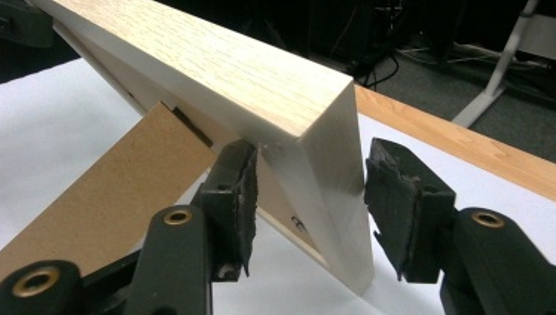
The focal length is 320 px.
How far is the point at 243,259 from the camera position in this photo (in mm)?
77

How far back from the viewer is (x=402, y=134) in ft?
1.172

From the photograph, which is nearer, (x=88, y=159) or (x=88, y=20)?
(x=88, y=20)

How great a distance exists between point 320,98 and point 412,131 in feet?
1.155

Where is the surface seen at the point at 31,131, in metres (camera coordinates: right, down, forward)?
(-0.291, -0.031, 0.381)

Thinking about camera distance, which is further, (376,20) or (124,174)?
(376,20)

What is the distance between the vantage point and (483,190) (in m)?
0.295

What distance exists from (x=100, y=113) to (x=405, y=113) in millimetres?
388

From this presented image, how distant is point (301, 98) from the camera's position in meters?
0.076

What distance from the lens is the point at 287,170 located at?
92 mm

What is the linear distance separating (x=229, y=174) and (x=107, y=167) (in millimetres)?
128

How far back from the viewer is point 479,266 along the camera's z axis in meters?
0.056

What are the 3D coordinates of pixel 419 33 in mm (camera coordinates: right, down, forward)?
(888, -777, 1986)

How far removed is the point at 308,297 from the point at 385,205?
0.543 ft

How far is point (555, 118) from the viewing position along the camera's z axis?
1395mm

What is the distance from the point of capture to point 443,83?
1.630 metres

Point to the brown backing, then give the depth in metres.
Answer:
[92, 201], 0.185 metres

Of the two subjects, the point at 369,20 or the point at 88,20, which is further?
the point at 369,20
